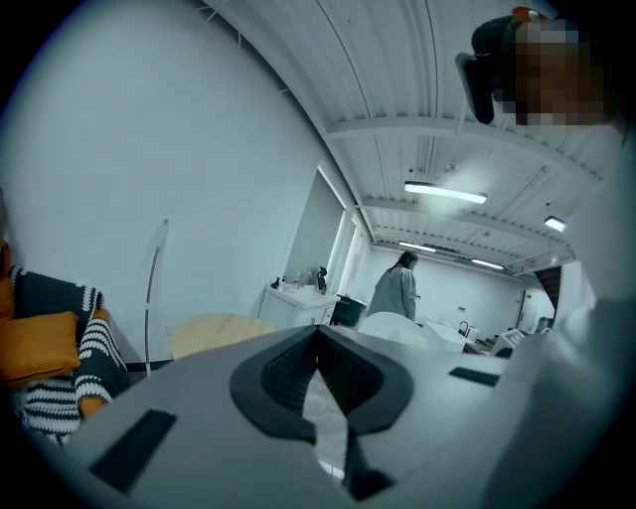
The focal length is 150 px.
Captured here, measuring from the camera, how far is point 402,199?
2674 mm

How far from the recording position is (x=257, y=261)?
134.0cm

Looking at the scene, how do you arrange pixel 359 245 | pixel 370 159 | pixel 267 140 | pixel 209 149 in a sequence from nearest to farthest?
1. pixel 209 149
2. pixel 267 140
3. pixel 370 159
4. pixel 359 245

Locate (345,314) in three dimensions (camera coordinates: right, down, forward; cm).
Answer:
(54.0, 118.8, 278.9)

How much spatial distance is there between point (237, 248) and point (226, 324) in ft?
2.13

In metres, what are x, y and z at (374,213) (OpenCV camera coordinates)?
(1.455, -1.062, 3.653)

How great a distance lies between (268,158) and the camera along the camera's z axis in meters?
1.17

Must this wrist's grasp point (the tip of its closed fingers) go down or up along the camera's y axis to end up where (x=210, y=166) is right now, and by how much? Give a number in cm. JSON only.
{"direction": "up", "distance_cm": 64.2}

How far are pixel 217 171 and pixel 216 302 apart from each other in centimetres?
99.0

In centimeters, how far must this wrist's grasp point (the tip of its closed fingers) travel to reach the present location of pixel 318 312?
161.1

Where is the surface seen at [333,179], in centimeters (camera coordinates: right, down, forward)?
(24.9, -119.7, 223.4)

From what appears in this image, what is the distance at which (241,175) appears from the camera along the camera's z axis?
39.77 inches

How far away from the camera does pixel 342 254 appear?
11.140ft

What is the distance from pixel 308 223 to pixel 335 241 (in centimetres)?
108.9

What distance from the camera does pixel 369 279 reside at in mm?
4859

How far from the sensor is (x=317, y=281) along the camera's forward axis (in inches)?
102.96

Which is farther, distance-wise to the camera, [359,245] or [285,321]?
[359,245]

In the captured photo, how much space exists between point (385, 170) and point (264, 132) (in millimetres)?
1867

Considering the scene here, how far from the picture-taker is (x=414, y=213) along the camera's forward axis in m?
2.67

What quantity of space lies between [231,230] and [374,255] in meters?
4.77

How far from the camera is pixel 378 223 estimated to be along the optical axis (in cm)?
420.3

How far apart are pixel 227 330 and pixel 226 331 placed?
0.046 feet

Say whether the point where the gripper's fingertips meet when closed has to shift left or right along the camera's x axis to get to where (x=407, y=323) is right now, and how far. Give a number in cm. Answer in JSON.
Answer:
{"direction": "right", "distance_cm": 12.5}

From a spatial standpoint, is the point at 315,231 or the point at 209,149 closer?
the point at 209,149

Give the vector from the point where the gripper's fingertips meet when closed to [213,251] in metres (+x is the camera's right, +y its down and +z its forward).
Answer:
(-0.767, -0.077, 0.847)

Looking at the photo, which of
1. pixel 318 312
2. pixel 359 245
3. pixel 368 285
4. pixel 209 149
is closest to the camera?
pixel 209 149

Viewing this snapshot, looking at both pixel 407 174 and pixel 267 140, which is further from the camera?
pixel 407 174
